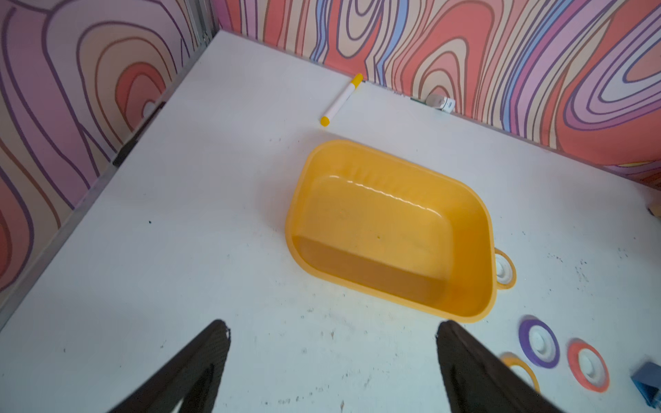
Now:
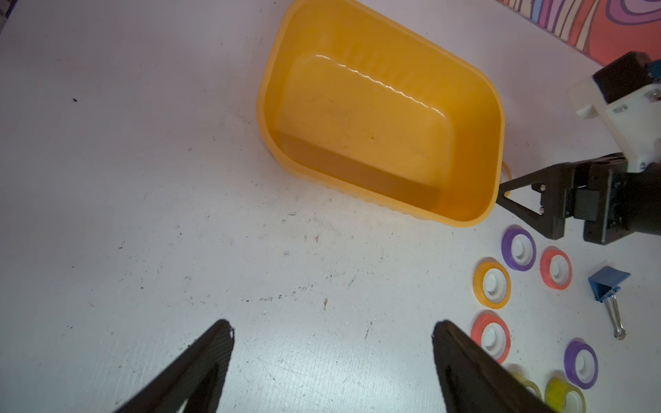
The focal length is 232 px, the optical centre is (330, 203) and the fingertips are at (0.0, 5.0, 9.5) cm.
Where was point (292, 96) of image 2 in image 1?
[310, 207]
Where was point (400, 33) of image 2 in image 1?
[393, 161]
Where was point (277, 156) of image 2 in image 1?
[297, 259]
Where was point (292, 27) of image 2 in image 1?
[312, 163]
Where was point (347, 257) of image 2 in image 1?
[362, 354]
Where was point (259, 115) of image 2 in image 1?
[285, 225]
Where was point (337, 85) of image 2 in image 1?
[346, 196]
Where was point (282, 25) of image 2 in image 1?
[305, 166]
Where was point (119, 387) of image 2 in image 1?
out of view
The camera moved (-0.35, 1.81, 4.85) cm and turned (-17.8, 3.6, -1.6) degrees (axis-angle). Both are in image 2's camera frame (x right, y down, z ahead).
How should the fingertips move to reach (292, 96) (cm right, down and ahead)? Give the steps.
Same point in image 1: (310, 207)
Lens distortion: small, but non-square pixels can throw off triangulation
Depth by eye ≈ 25.7 cm
Right of the camera ≈ -4.3 cm
Down from the camera ≈ -11.1 cm
From the fingertips = (right, down, depth) − fingertips = (-4.3, -11.1, 25.7) − (0.0, 5.0, 9.5) = (-4.3, -16.1, 16.2) cm
Between the fingers? no
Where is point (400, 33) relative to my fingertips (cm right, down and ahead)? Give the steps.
Same point in image 1: (393, 161)
Lens distortion: small, but non-square pixels can throw off triangulation
Depth by eye ≈ 23.9 cm
Right of the camera ≈ 7.2 cm
Down from the camera ≈ -16.5 cm
From the fingertips = (right, down, depth) − fingertips = (7.2, -16.5, 23.9) − (0.0, 5.0, 9.5) = (7.2, -21.5, 14.4) cm
Between the fingers? no
